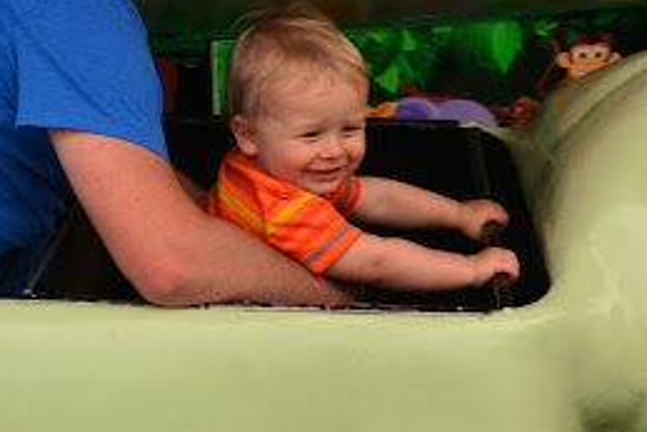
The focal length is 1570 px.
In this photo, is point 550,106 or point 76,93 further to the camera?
point 550,106

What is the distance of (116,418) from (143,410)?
19 mm

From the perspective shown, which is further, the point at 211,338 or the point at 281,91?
the point at 281,91

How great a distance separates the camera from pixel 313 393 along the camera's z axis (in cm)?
104

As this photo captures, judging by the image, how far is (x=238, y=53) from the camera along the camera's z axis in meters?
1.29

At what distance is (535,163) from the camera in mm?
1343

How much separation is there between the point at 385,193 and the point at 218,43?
1.87 ft

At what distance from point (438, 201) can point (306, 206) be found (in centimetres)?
17

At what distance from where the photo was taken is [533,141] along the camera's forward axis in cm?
137

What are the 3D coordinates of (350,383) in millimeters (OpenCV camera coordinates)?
(18, 110, 1036)

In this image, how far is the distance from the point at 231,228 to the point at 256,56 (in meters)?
0.17

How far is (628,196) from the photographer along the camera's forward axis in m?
1.10

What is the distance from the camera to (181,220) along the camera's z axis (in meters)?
1.13

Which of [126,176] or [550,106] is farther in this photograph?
[550,106]

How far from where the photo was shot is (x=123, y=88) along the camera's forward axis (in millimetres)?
1134

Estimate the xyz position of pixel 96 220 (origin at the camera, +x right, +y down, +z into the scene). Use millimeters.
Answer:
(-164, 4, 1143)

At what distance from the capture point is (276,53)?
49.6 inches

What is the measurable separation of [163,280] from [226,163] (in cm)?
24

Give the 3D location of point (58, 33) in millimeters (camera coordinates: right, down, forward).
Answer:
(-193, -133, 1154)

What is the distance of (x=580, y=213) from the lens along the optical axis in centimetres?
111

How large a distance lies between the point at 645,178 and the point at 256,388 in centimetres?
32
